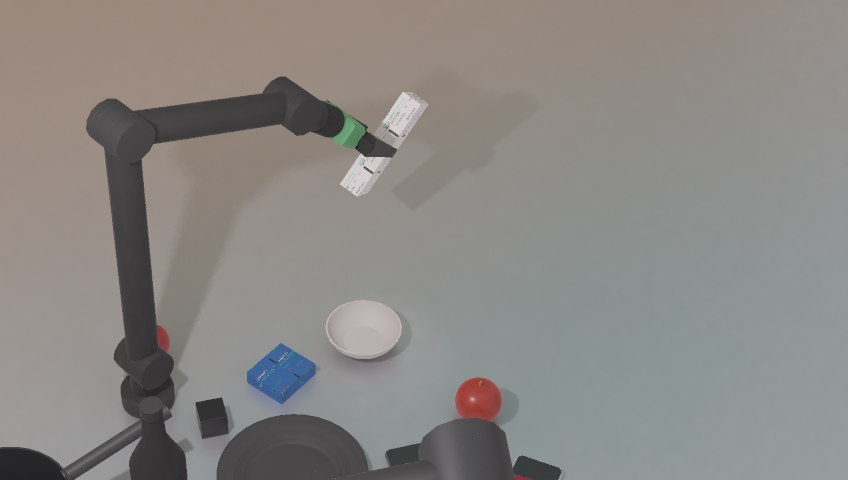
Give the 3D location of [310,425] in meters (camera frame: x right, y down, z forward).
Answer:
(-0.175, 0.285, 2.335)

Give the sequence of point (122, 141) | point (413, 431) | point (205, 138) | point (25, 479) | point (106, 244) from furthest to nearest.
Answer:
point (205, 138)
point (106, 244)
point (413, 431)
point (25, 479)
point (122, 141)

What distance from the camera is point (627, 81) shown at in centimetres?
304.8

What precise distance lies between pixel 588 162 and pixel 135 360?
0.994m

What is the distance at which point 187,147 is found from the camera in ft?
9.301

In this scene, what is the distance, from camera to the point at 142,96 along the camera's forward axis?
2.942 m

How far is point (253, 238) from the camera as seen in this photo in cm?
266.0

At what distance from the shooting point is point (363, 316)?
251.2cm

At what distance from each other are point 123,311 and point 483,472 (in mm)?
769

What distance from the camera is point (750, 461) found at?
92.11 inches

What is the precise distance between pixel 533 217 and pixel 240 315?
569 mm

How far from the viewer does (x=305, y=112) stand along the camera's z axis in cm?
218.6

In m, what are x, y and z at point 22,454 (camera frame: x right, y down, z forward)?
(-0.570, 0.305, 2.157)

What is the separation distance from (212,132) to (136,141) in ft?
0.441

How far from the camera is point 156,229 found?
2666 millimetres

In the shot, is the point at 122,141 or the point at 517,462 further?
the point at 517,462

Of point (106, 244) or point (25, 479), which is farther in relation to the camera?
point (106, 244)
